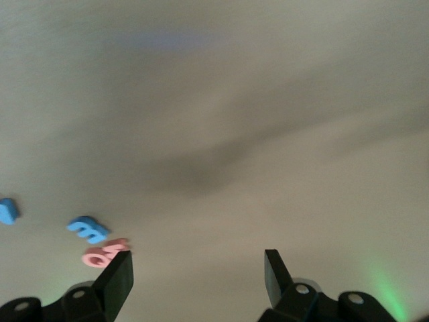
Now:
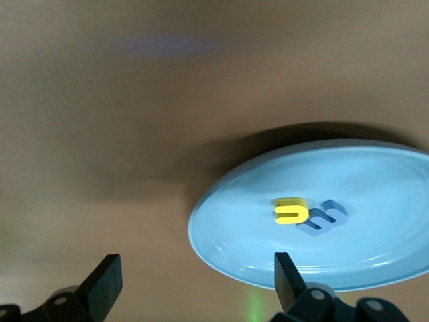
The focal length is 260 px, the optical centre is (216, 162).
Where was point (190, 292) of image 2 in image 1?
[364, 266]
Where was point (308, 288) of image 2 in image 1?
on the gripper
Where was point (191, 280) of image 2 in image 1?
[378, 245]
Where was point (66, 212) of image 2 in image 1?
[290, 164]
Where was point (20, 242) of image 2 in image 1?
[202, 224]
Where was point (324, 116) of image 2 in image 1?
out of view
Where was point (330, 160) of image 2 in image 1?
out of view
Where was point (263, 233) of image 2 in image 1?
out of view
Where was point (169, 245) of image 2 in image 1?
[388, 191]
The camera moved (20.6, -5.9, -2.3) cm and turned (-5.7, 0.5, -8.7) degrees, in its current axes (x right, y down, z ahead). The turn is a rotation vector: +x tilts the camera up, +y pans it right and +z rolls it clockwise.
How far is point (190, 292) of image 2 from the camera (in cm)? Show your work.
Same point in image 1: (364, 266)
Lens distortion: small
With the camera's turn undone = (364, 266) rotated by (5.7, -0.5, 8.7) degrees = (341, 257)
Shift in x = 341 − 190 = 151 px
Pixels from centre = 341 − 216 = 125 px
Depth = (focal length × move right − pixels from centre × move ahead) ÷ shift = (260 × 20.6 − 125 × (-2.3)) ÷ 151 = (5356 − (-287.5)) ÷ 151 = 5643.5 ÷ 151 = 37.4 cm
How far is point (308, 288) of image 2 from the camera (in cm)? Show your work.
Same point in image 1: it moves with the camera, so can't triangulate
Estimated depth ≈ 11.0 cm
